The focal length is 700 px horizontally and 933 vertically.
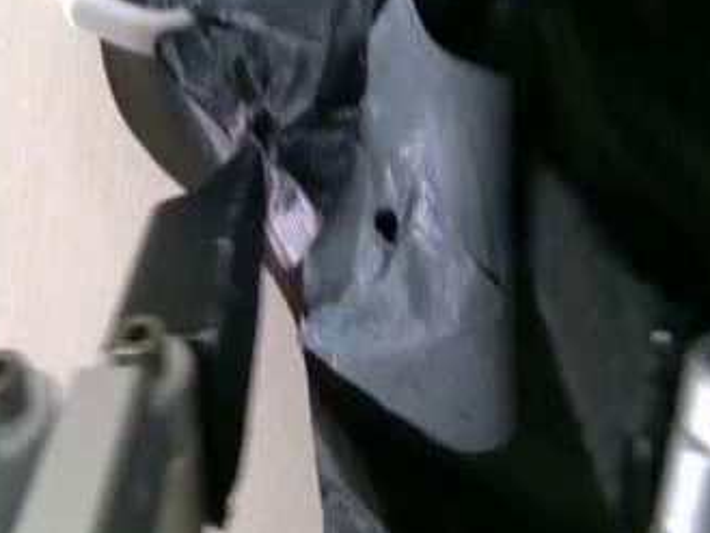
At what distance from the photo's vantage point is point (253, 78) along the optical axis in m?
0.129

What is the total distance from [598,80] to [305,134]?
58 mm

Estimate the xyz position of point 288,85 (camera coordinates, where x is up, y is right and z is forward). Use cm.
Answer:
(2.5, -1.3, 12.7)

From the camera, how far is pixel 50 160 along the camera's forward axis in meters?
0.207

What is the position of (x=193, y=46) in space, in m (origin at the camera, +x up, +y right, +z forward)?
(0.031, -0.031, 0.130)

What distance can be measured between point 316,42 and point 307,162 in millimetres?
17

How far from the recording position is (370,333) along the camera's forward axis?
0.136 metres

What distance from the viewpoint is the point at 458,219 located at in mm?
128

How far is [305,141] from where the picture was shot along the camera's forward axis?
0.131m

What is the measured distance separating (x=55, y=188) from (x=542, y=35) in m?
0.150

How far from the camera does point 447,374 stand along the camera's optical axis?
0.136 meters

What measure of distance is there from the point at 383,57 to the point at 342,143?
0.014 metres

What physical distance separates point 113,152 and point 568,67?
12.8cm

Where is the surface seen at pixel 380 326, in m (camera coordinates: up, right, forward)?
(-0.008, 0.005, 0.136)

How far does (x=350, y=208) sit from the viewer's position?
13.3 centimetres

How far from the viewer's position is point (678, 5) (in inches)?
5.43

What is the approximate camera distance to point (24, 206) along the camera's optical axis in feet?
0.714

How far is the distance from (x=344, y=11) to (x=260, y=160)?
26mm
